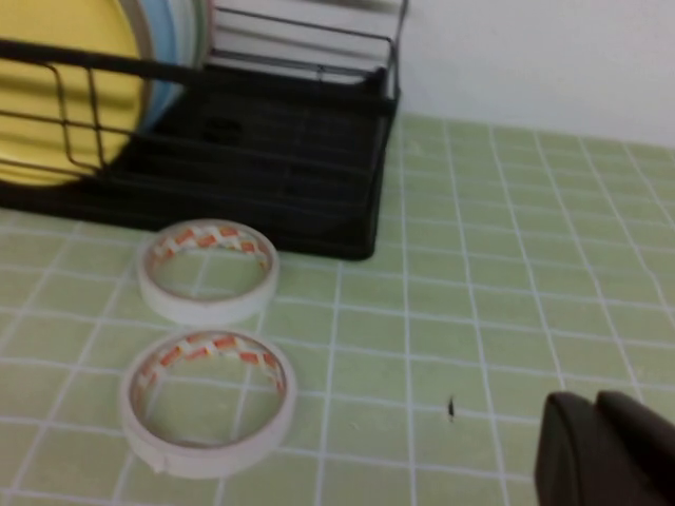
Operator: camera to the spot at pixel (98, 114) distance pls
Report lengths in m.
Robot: 0.443
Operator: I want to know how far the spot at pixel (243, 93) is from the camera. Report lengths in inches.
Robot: 15.3
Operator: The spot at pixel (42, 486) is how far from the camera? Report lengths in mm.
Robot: 289
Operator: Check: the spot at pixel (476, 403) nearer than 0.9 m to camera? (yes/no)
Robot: yes
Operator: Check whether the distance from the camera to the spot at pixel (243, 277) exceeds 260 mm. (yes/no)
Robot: yes
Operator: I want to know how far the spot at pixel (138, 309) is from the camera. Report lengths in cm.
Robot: 38.8
